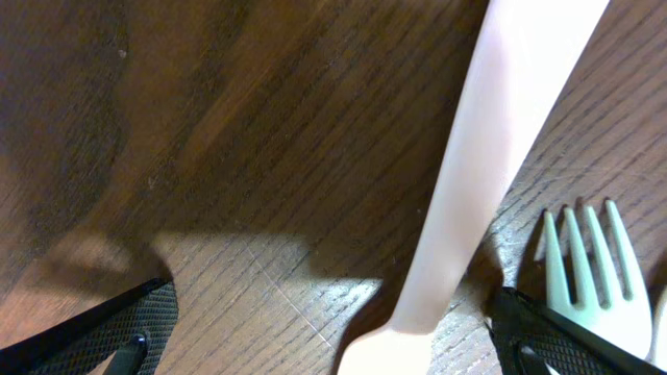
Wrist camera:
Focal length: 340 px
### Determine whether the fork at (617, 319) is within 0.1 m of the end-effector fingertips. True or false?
True.

